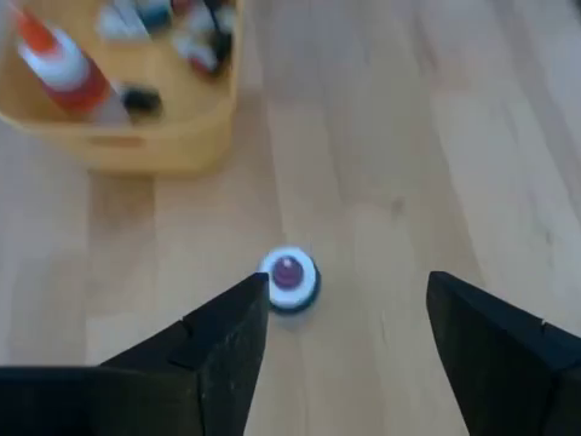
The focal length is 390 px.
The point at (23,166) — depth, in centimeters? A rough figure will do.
30 cm
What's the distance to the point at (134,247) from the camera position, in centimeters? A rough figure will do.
28 cm
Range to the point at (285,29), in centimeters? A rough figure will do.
35 cm
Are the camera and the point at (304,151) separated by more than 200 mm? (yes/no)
Yes
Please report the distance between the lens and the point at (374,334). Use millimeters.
260 mm
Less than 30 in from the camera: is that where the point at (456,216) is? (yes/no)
Yes
